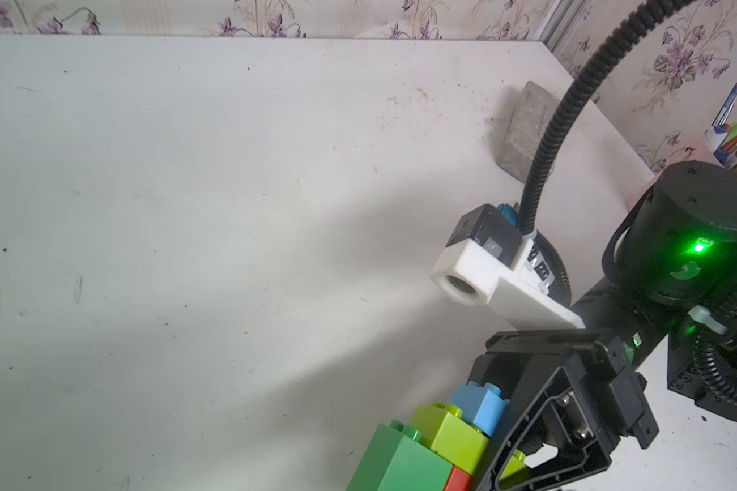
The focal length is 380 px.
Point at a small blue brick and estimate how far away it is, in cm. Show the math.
Pixel: (476, 398)
Opposite edges: (456, 388), (500, 416)
Size in pixels = √((500 − 456)² + (416 − 388)²) = 52 px
True size ≈ 2.7 cm
Distance from the camera = focal length × true size ÷ size in pixels = 380 × 2.7 ÷ 52 = 19.7 cm
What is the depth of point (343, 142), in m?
0.386
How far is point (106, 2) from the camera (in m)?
0.339
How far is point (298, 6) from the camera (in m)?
0.439
